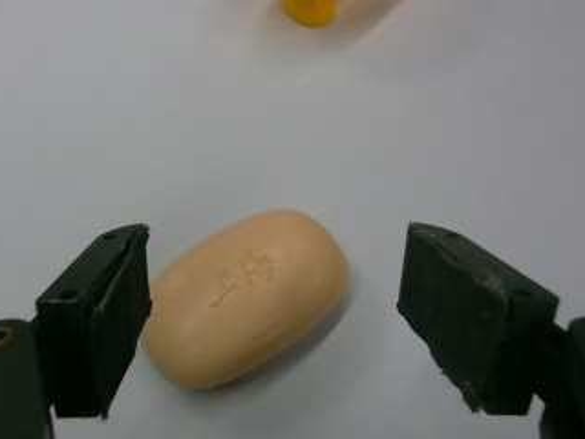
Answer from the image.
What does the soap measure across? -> 58 millimetres
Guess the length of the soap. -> 93 millimetres
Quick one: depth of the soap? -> 160 millimetres
